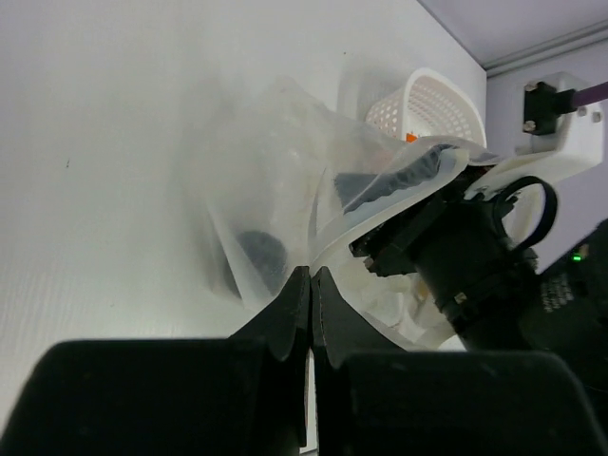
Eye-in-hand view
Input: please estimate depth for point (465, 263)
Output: About 20.7 cm
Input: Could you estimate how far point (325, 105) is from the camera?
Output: About 47.7 cm
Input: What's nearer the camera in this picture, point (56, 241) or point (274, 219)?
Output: Point (56, 241)
